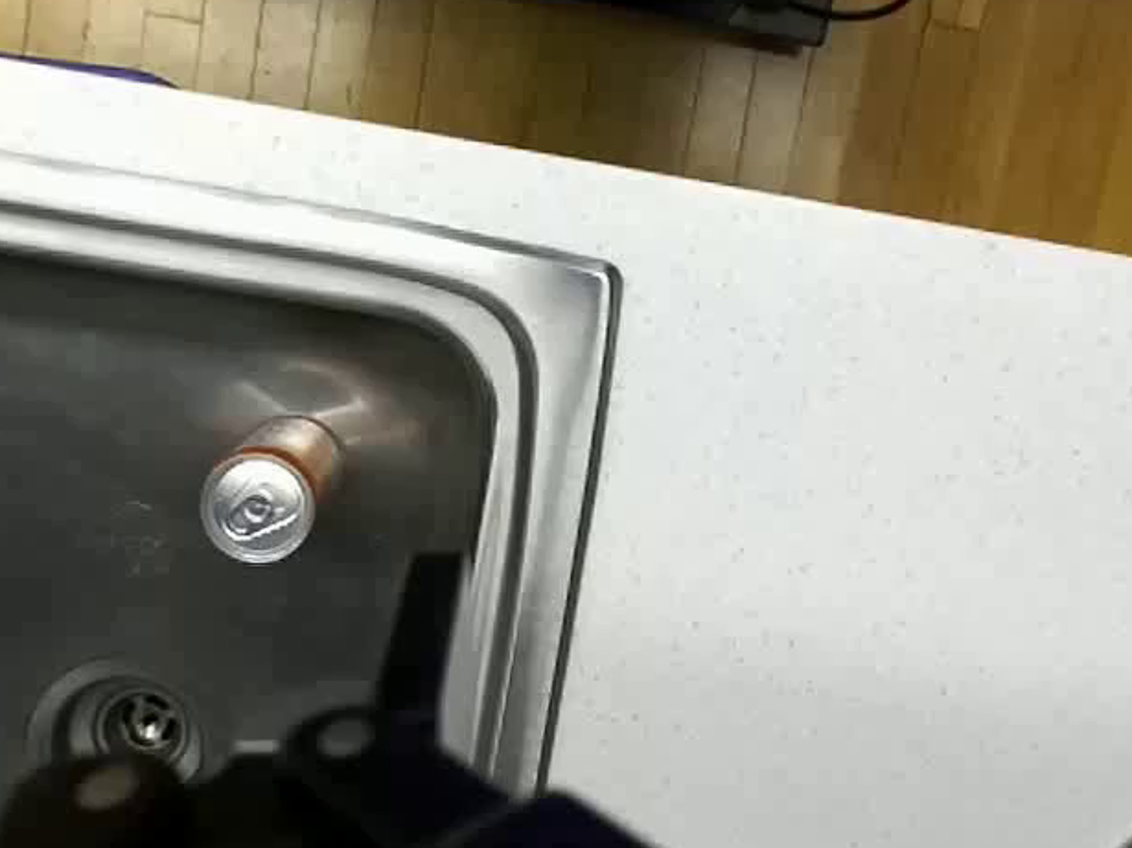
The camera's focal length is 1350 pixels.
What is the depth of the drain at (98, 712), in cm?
73.8
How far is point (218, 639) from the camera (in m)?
0.750
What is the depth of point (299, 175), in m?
0.610
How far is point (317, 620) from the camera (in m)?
0.752
